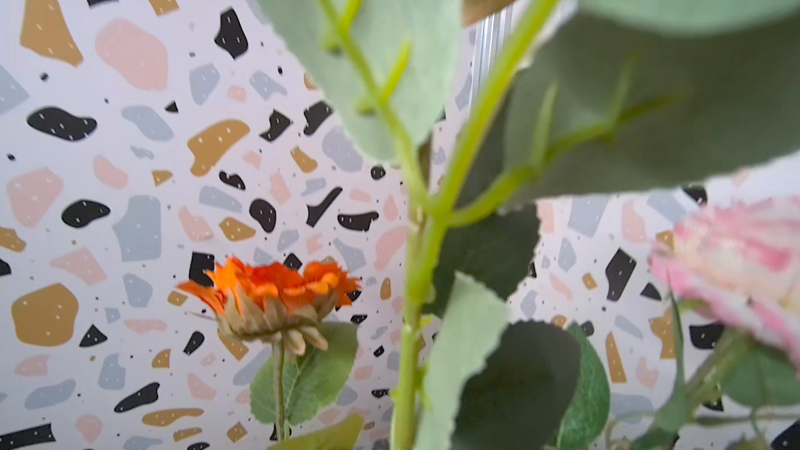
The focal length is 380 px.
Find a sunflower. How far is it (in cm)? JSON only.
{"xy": [269, 304], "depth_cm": 19.3}
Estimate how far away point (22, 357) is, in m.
0.39
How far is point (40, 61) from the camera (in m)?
0.34
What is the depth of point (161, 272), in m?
0.43
